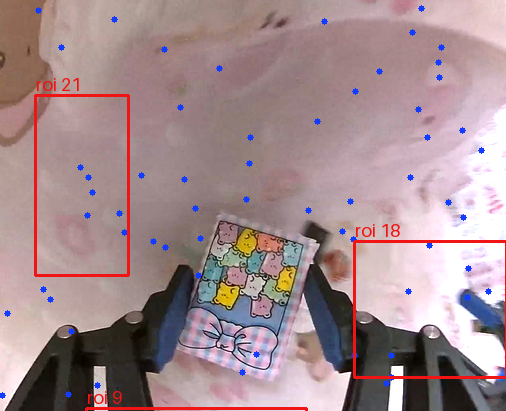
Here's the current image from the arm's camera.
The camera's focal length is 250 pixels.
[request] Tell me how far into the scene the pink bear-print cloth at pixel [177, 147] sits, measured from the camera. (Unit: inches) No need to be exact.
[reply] 4 in
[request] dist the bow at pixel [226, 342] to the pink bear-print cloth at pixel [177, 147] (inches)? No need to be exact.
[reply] 3 in
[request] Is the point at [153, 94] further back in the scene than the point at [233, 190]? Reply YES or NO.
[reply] NO
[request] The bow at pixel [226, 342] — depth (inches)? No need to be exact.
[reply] 4 in
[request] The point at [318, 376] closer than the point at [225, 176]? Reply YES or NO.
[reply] NO
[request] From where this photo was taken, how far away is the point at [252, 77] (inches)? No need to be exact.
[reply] 3 in
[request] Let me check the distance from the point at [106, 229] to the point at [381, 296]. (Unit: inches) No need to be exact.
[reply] 8 in
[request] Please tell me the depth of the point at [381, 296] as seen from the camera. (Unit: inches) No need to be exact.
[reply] 7 in
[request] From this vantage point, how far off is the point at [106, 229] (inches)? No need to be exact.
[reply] 4 in
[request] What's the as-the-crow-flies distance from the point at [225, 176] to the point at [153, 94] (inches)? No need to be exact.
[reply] 2 in
